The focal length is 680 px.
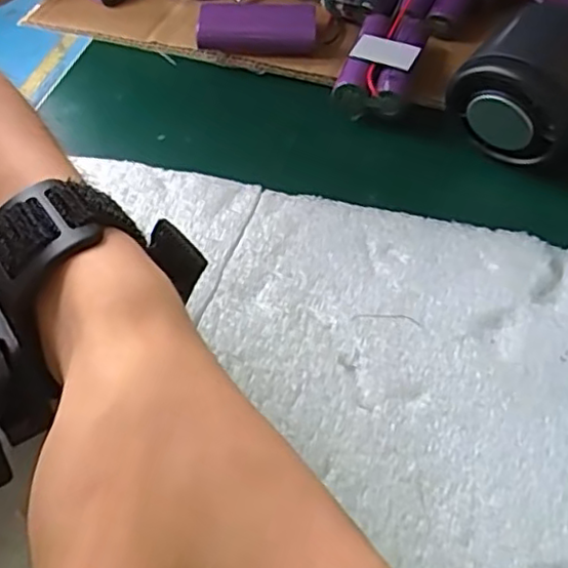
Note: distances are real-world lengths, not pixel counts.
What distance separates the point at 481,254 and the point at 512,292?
20 millimetres

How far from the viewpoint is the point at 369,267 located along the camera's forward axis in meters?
0.27

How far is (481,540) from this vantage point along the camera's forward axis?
217mm

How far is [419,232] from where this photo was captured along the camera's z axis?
28.9cm

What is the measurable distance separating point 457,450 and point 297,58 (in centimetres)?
22.2

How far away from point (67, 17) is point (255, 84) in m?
0.14

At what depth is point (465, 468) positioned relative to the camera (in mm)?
228

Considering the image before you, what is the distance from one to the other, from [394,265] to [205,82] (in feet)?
0.58

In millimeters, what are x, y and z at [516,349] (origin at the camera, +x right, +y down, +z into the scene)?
(77, 18, 253)

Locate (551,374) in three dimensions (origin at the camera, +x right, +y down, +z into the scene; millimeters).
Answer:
(85, 26, 247)

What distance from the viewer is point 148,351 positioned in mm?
157

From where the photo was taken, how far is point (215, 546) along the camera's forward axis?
0.13m

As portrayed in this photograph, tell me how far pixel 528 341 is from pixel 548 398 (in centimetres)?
2.1

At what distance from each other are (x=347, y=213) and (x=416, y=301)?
0.05 metres

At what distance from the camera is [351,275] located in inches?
10.67

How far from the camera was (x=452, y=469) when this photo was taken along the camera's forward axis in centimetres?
22.8

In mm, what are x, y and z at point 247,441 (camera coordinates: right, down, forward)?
(-8, 30, 147)

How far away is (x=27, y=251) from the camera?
178 mm
